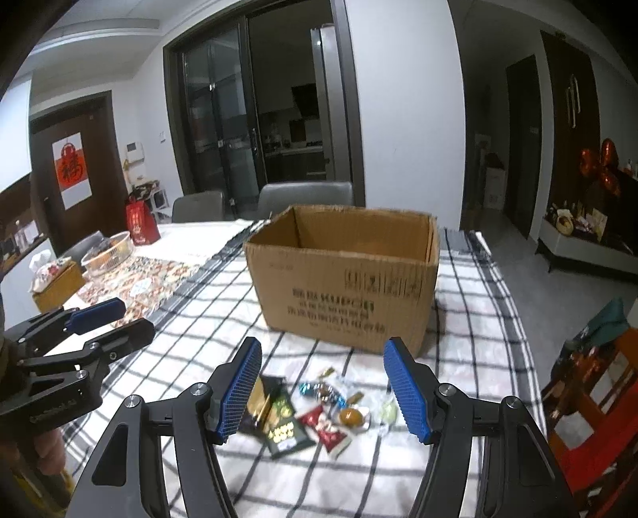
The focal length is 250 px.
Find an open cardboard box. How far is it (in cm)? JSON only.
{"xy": [347, 287], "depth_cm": 26.6}
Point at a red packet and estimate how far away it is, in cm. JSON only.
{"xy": [329, 432], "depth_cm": 21.5}
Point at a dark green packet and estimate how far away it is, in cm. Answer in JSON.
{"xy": [285, 428], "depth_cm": 22.7}
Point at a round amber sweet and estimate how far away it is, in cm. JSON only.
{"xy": [351, 417], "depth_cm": 23.2}
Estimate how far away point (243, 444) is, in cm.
22.0
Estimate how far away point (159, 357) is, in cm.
33.3
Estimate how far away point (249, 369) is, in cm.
9.9
